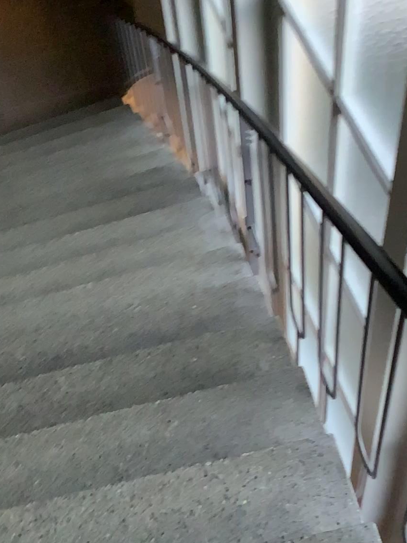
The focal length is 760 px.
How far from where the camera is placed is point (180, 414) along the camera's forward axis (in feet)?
8.14

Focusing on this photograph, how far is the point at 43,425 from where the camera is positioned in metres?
2.58

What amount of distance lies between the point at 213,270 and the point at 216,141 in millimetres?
843

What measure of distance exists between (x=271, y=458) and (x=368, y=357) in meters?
0.52

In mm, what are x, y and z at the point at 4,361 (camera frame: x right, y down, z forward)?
(-768, 345, 2959)

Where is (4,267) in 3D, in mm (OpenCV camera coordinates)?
(-995, -21, 3813)

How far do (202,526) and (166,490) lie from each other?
17cm

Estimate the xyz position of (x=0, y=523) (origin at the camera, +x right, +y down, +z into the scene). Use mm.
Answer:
(-562, 697, 2147)

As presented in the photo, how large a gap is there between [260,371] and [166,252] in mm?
1136

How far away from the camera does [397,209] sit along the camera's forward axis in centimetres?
183

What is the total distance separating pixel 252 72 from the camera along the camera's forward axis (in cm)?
355

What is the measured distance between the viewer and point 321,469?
2120 millimetres

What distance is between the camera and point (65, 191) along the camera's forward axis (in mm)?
4652

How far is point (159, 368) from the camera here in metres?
2.74

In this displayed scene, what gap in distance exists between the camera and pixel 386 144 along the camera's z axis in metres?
2.51

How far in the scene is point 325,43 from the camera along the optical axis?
2.84 m
